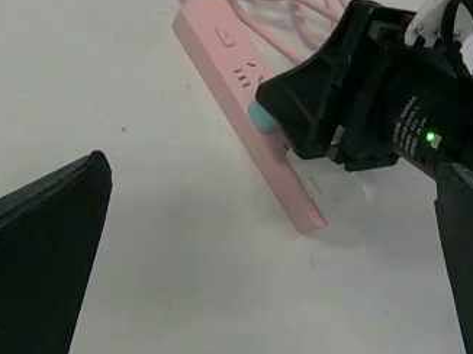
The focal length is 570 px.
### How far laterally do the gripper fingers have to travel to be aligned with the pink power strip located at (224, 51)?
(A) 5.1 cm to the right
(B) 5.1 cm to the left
B

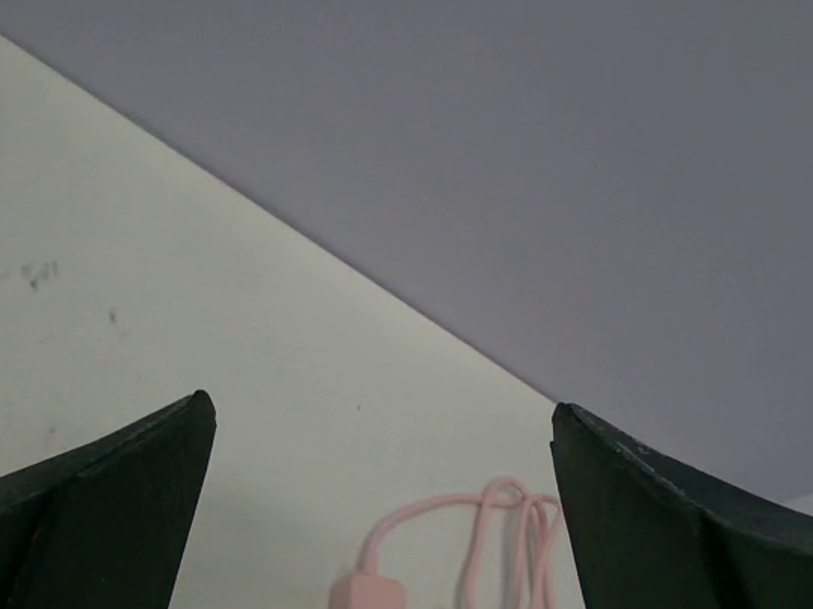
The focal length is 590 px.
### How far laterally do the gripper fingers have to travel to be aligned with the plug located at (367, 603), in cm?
1.8 cm to the left

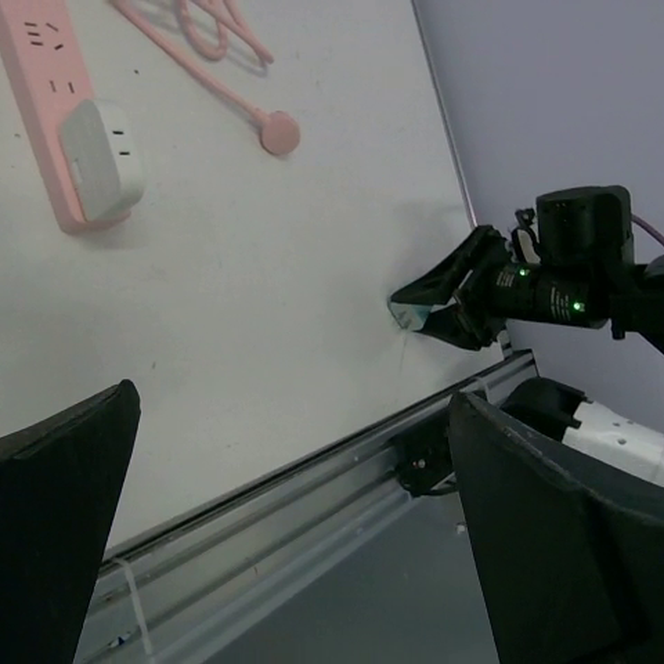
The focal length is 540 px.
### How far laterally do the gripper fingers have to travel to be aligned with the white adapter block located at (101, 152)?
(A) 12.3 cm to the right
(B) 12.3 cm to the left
B

